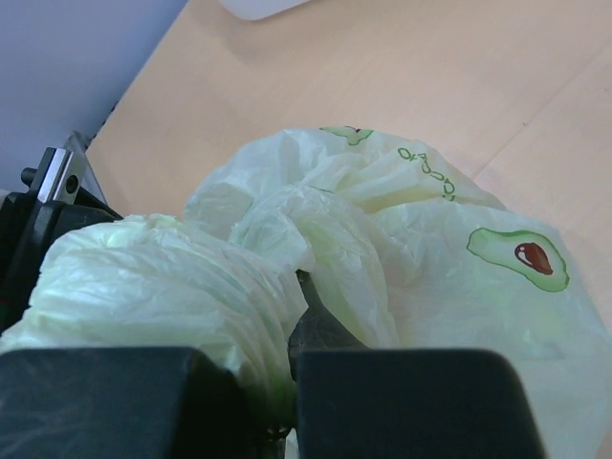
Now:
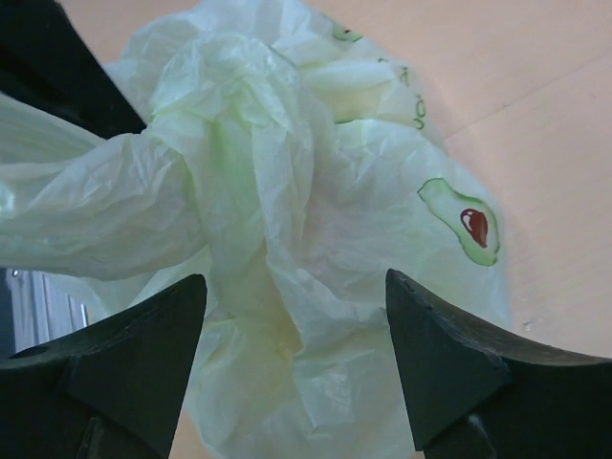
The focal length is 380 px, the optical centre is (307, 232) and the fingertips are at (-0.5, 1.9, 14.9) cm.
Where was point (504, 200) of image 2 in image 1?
[552, 217]
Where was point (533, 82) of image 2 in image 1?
[541, 96]
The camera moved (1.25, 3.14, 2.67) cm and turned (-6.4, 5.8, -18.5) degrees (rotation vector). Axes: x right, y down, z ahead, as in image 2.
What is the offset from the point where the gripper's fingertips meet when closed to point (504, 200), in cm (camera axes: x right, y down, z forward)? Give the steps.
In image 1: (552, 217)
Lens distortion: small
Without the rotation = (552, 217) rotated by (6.4, -5.8, 18.5) degrees = (500, 245)
Shift in y = 245 - 200 = 45 px
Pixels from centre = 245 - 232 = 13 px
Depth = (focal length · move down - pixels from centre · move ahead) / shift = (380 · 3.14 - 13 · 2.67) / 45 = (1193.2 - 34.71) / 45 = 1158.49 / 45 = 25.7 cm
Right of the camera = (x - centre x) · depth / focal length = (504 - 307) · 25.7 / 380 = 13.3 cm
Down from the camera = (y - centre y) · depth / focal length = (200 - 232) · 25.7 / 380 = -2.2 cm
From the fingertips = (right, down, depth) - fingertips = (13.3, -2.2, 25.7) - (-0.5, 1.9, 14.9) = (13.8, -4.1, 10.8) cm
Is that point where the fingertips would close? no
